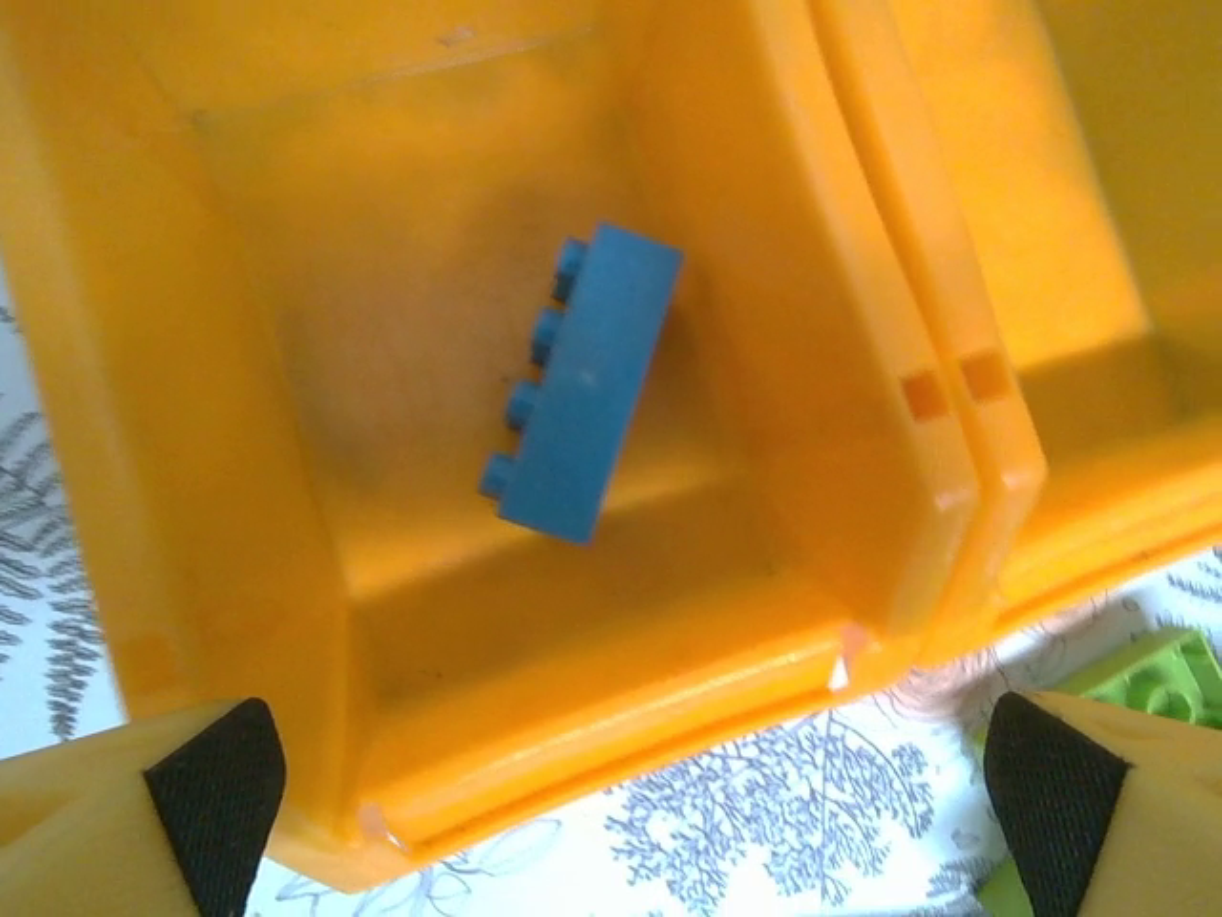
- the orange bin @ (287, 220) distance from viewpoint: 17.4 cm
- the blue lego @ (592, 344) distance from viewpoint: 15.1 cm
- the blue lego @ (592, 344) - width: 2.1 cm
- the blue lego @ (592, 344) to the orange bin @ (287, 220) straight line: 8.3 cm
- the blue lego @ (592, 344) size along longest axis: 6.3 cm
